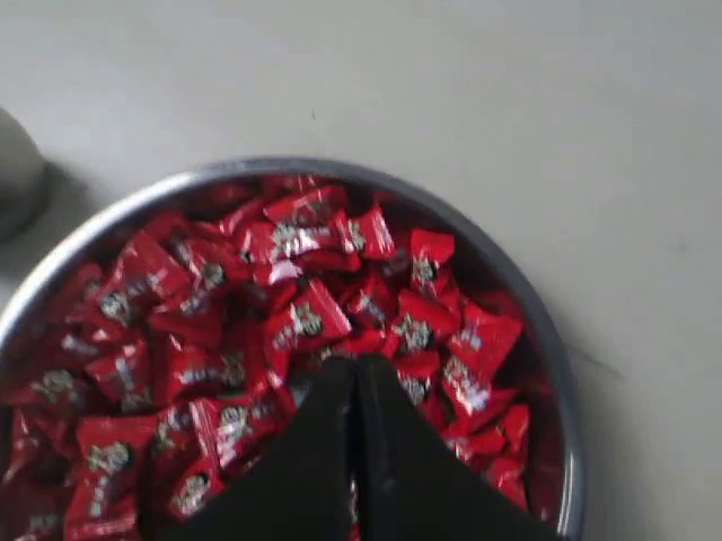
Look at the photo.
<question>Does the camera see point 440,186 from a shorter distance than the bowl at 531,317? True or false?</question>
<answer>false</answer>
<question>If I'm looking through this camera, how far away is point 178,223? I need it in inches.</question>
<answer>around 9.4 inches</answer>
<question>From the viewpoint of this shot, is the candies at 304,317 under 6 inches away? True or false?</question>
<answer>false</answer>
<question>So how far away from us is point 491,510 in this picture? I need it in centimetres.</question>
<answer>around 6.5 centimetres</answer>
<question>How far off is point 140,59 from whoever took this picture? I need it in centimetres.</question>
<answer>around 32.0 centimetres</answer>
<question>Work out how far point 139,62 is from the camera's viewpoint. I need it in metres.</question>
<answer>around 0.320 metres</answer>
